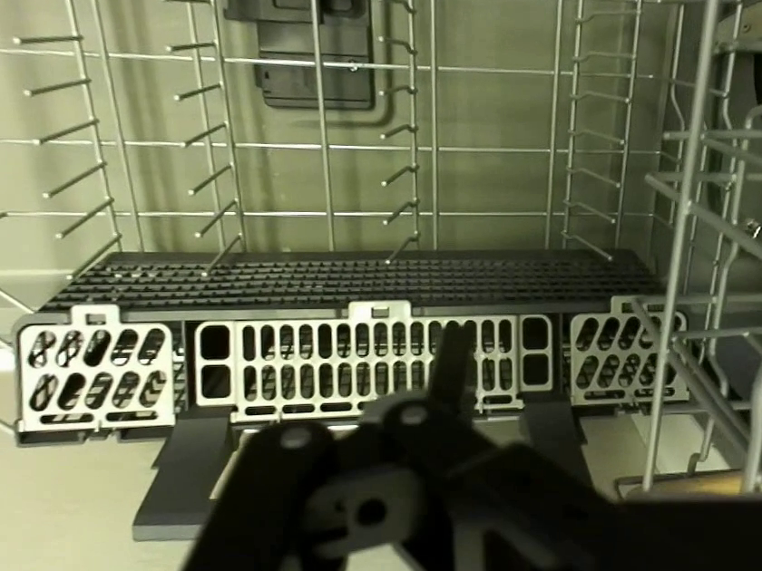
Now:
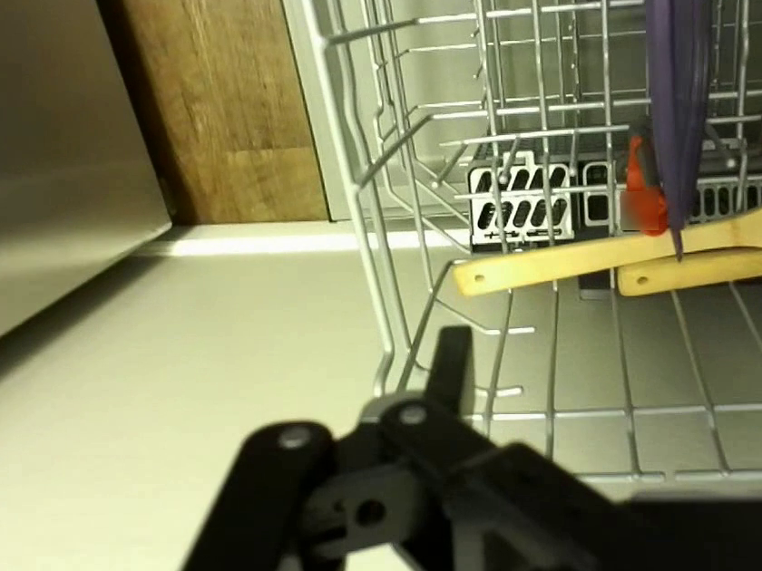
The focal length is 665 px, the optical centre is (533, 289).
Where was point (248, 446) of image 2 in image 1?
on the gripper
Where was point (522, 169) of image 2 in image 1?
[102, 328]
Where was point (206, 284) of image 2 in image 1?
out of view
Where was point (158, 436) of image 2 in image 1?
out of view
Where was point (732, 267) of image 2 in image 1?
hidden
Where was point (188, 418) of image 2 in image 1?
out of view
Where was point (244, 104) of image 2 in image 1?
out of view
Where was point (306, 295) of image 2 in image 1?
out of view
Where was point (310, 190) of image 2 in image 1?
out of view
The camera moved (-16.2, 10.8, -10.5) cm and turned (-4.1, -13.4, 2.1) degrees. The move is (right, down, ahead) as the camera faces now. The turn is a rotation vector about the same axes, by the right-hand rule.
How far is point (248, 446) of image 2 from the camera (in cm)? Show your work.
Match in image 1: it moves with the camera, so can't triangulate
Depth ~ 10.5 cm
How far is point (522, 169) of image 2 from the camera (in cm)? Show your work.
Match in image 1: (102, 328)
Lens distortion: small
Without the rotation = (102, 328) rotated by (4.1, 13.4, -2.1) degrees = (298, 290)
Parallax in x = 298 - 522 = -224 px
Pixels from centre = 298 - 533 = -235 px
Depth = (focal length * move right - pixels from centre * move ahead) / parallax = (665 * (-16.2) - (-235) * (-10.5)) / (-224) = (-10773 - 2467.5) / (-224) = -13240.5 / (-224) = 59.1 cm
